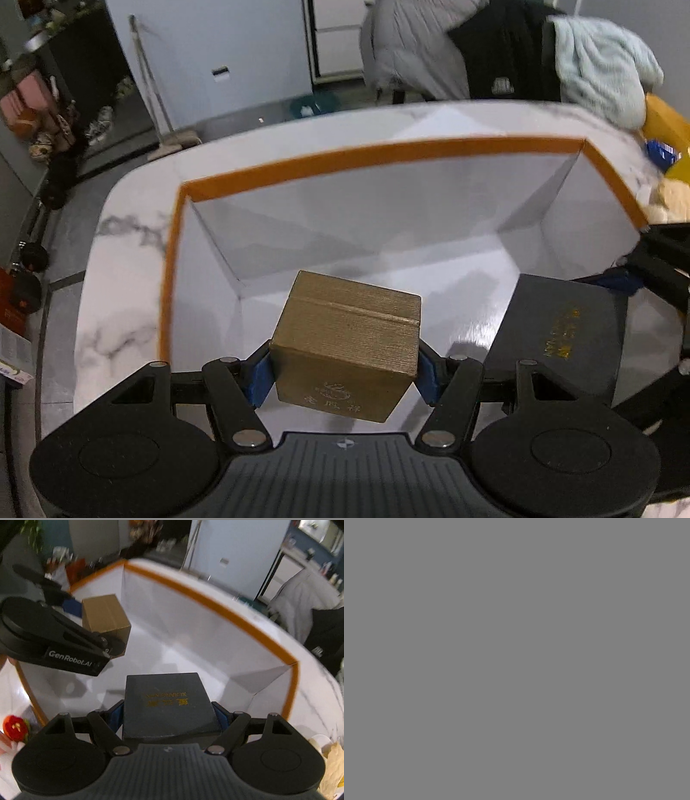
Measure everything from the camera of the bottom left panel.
the point at (114, 714) camera range (inches) = 4.1
the point at (142, 671) distance from viewpoint (inches) = 9.3
the point at (78, 707)-the point at (195, 708) closer to camera = point at (195, 708)
